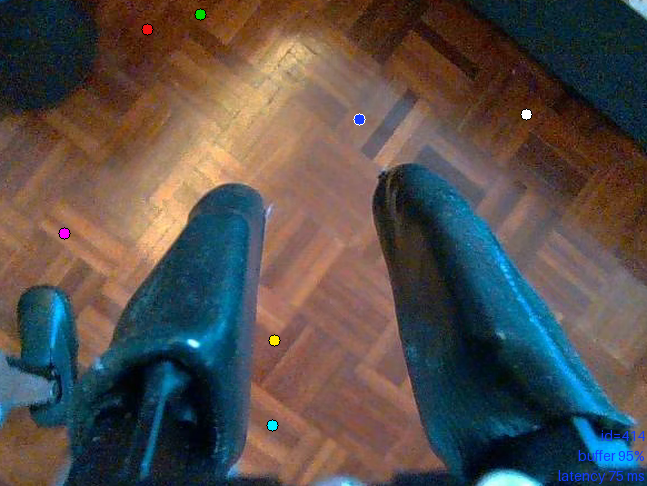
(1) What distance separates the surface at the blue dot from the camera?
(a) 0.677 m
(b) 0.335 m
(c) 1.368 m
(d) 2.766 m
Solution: (a)
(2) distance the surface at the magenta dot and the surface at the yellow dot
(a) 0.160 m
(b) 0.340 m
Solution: (b)
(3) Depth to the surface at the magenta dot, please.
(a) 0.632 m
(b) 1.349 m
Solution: (a)
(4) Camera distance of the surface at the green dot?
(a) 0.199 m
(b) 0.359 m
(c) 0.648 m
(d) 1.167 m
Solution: (c)
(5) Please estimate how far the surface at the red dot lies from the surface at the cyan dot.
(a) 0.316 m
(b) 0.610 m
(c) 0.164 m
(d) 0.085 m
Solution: (b)
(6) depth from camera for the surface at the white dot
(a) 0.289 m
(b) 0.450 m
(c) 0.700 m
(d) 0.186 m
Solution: (c)
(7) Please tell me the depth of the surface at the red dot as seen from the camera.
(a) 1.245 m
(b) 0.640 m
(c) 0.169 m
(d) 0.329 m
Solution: (b)
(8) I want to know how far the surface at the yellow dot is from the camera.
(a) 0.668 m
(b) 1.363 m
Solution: (a)
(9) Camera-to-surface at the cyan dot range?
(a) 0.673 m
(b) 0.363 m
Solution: (a)
